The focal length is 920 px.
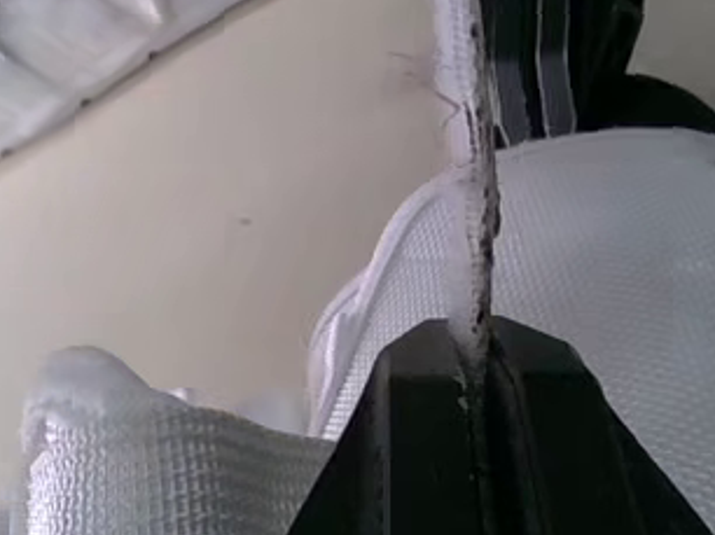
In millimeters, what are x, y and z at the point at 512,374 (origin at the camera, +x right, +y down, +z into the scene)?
(14, 9, 80)

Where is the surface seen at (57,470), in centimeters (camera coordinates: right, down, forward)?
(-2.7, 1.8, 8.3)

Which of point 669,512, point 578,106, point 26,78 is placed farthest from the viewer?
point 26,78

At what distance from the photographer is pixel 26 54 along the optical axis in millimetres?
298

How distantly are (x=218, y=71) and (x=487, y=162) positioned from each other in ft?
0.717

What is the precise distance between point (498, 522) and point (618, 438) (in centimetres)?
1.3

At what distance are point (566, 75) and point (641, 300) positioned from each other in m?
0.059

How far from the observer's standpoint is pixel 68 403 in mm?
83

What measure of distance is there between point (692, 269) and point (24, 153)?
26.4cm

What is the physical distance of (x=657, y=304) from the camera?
0.381ft

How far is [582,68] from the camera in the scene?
16.3 cm

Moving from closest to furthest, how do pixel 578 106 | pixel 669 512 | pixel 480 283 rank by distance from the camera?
pixel 669 512 → pixel 480 283 → pixel 578 106

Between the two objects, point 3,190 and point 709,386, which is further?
point 3,190

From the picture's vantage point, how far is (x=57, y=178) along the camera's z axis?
0.995 feet

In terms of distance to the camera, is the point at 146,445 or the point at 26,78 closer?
the point at 146,445

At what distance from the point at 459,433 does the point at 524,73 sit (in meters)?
0.113

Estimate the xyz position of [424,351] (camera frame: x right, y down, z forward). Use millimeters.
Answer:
(6, 8, 86)

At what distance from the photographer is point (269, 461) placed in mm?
94

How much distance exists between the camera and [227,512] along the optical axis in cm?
8.6

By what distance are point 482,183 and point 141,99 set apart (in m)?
0.238

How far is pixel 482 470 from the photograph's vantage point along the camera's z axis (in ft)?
0.240

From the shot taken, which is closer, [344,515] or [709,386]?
[344,515]

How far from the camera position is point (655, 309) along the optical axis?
11.6 centimetres
